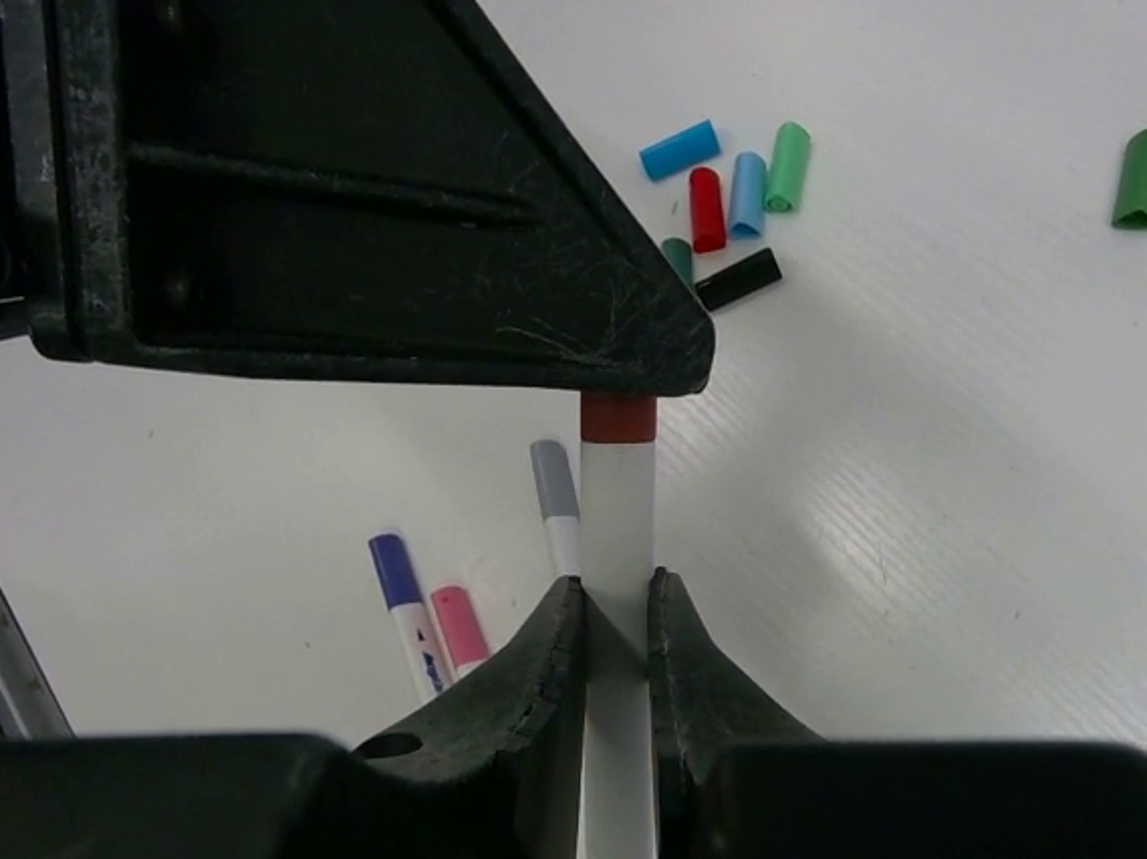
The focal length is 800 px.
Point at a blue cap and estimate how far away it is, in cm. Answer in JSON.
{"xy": [400, 589], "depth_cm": 29.9}
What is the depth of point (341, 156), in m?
0.100
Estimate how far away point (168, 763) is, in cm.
3.4
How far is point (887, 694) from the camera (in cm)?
24.2
